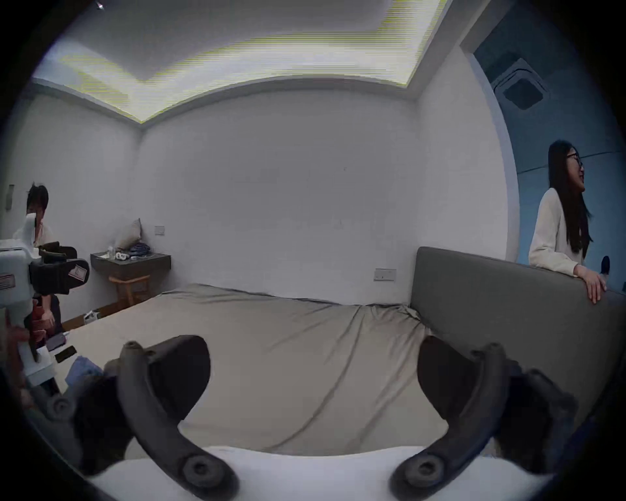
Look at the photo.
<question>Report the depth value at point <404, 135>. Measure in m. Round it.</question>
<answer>1.2 m</answer>
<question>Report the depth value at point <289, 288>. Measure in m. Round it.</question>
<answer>1.5 m</answer>
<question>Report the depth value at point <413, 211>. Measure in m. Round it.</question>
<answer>1.3 m</answer>
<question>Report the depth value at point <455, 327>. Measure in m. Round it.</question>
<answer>0.7 m</answer>
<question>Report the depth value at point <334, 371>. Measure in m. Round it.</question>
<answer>0.7 m</answer>
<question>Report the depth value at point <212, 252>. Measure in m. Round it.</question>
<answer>1.5 m</answer>
